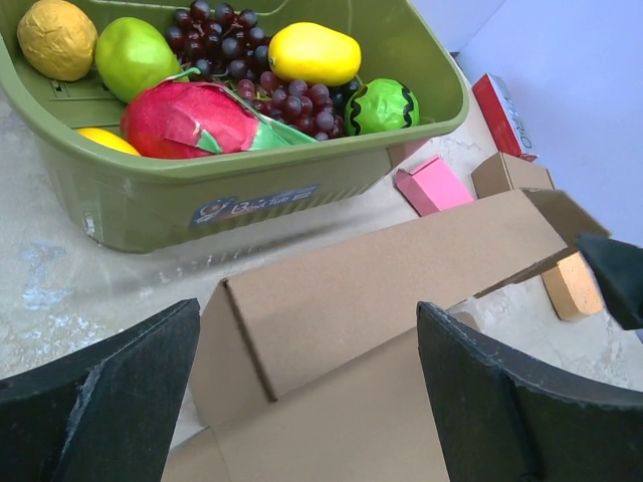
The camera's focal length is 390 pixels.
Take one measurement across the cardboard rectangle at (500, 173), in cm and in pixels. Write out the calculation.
Real size ≈ 12.1 cm
Edge pixels: (472, 177), (545, 168)
Size in the image = √((545 − 472)² + (177 − 168)²) = 74 px
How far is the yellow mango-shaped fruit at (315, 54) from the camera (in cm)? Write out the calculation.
Real size ≈ 6.0 cm
Edge pixels: (311, 84), (319, 25)
Size in the image = √((319 − 311)² + (84 − 25)²) = 60 px
Depth = focal length × real size ÷ size in the image = 390 × 6.0 ÷ 60 = 39.0 cm
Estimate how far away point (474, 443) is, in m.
0.09
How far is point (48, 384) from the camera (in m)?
0.07
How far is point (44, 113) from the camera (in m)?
0.19
